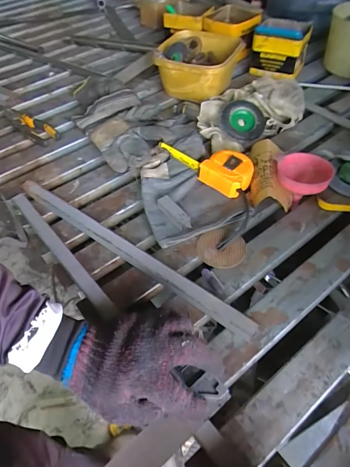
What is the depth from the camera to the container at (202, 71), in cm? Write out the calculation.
Opposite edges: (153, 57), (240, 57)
Physical size across the line of sight: about 20.2 cm
Size in the image = 240 - 153 = 87 px
Focal length: about 330 px
Distance from the camera = focal length * physical size / size in the image = 330 * 20.2 / 87 = 76.6 cm
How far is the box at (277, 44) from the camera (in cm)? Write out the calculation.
Opposite edges: (251, 44), (308, 44)
Physical size across the line of sight: about 13.7 cm
Size in the image = 308 - 251 = 57 px
Distance from the camera = focal length * physical size / size in the image = 330 * 13.7 / 57 = 79.3 cm
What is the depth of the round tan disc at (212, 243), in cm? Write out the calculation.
Opposite edges: (196, 248), (246, 248)
Physical size across the line of sight: about 7.5 cm
Size in the image = 246 - 196 = 50 px
Distance from the camera = focal length * physical size / size in the image = 330 * 7.5 / 50 = 49.5 cm
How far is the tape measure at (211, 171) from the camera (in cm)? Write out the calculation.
Opposite edges: (160, 142), (244, 191)
Physical size across the line of sight: about 17.2 cm
Size in the image = sqrt((244 - 160)^2 + (191 - 142)^2) = 97 px
Distance from the camera = focal length * physical size / size in the image = 330 * 17.2 / 97 = 58.5 cm
